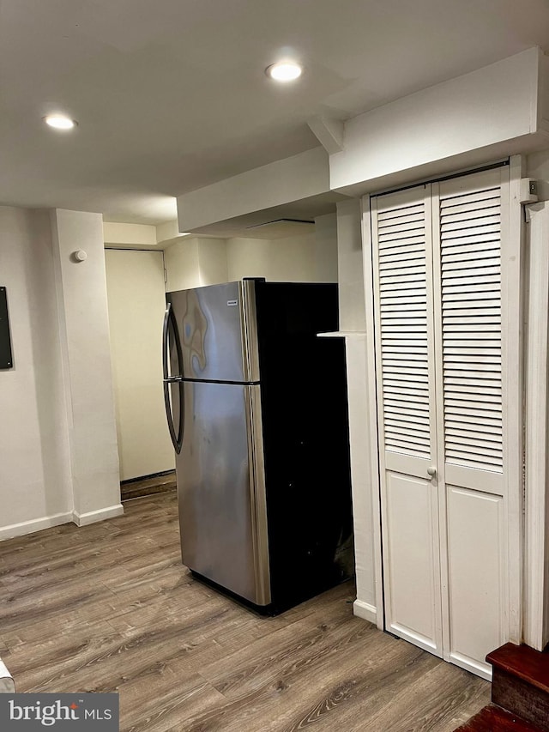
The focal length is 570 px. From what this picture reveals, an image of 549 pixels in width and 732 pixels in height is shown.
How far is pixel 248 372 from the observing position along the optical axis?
2.79 m

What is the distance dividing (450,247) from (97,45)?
1424 mm

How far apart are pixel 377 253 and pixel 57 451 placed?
9.91 ft

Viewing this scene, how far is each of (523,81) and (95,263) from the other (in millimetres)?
3304

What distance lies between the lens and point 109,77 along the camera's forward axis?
6.25ft

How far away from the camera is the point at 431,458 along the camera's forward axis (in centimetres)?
239

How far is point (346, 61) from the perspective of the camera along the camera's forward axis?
6.12 feet

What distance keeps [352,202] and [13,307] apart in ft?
8.65

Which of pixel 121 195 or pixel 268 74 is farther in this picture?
pixel 121 195

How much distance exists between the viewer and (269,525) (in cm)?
290

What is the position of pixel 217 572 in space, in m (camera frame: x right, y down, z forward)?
(-0.32, 1.15, 3.14)

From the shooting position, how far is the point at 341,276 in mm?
2963

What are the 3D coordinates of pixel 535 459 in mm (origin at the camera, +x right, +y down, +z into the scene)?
(959, 343, 2076)

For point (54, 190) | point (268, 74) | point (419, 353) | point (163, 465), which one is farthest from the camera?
point (163, 465)

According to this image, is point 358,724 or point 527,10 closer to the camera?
point 527,10

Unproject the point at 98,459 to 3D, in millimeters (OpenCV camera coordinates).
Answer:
(-1375, 729, 4410)

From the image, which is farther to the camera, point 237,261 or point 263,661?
point 237,261

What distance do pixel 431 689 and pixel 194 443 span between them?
1.68 metres

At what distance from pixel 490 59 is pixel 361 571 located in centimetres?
227

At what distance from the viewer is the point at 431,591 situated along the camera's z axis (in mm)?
2455

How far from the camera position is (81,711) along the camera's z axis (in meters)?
2.02

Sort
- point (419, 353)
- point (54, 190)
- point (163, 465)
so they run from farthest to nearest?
point (163, 465)
point (54, 190)
point (419, 353)

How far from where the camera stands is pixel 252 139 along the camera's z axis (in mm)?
2633
